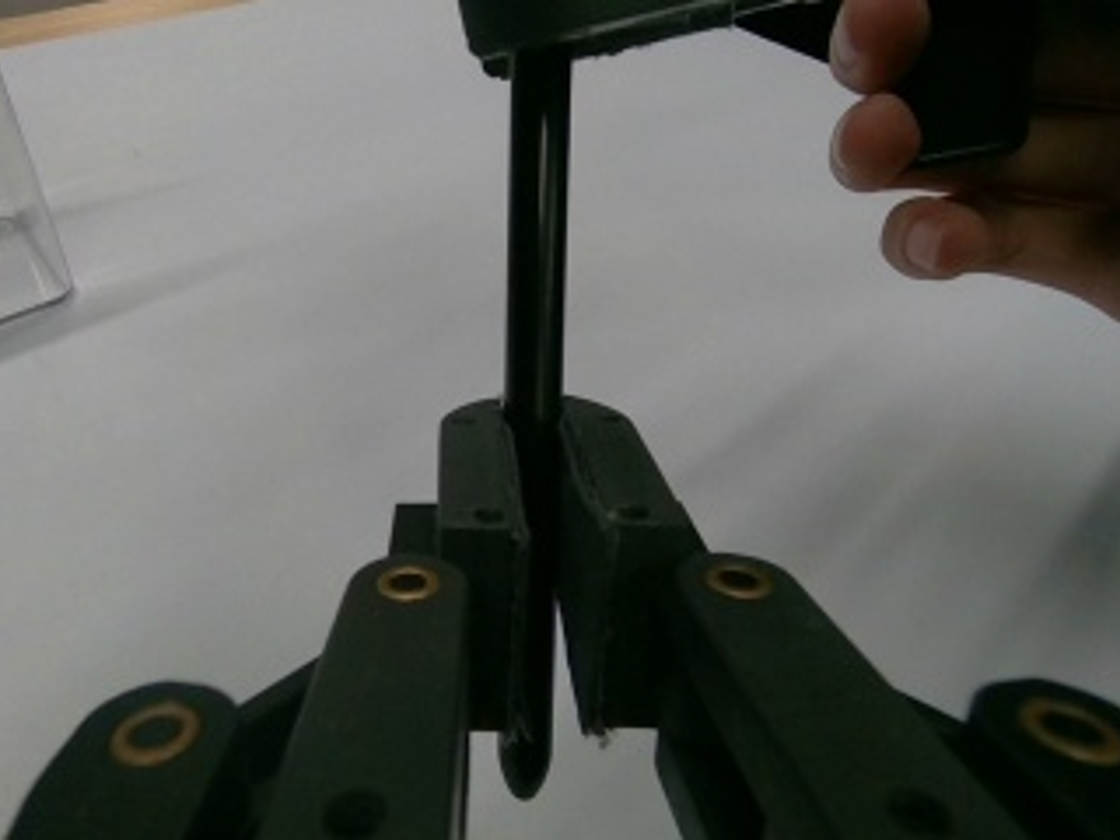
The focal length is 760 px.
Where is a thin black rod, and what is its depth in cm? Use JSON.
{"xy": [540, 64], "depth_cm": 7.8}
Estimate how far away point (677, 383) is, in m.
0.234
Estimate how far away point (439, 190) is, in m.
0.300
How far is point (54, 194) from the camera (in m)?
0.281
